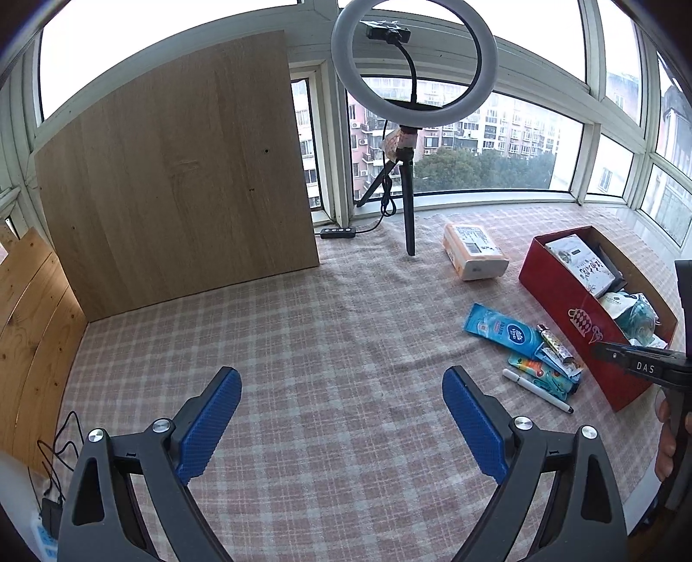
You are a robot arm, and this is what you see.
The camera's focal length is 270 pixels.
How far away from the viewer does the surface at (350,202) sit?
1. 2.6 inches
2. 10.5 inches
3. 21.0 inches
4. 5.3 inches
3
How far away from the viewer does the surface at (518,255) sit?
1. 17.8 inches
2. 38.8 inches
1
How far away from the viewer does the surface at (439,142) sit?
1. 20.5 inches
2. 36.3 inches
1
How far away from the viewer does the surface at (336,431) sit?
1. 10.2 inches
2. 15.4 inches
1
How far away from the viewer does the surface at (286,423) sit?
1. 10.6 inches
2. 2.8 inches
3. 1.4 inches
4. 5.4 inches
1
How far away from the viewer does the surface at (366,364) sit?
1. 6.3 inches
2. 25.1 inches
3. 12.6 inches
3
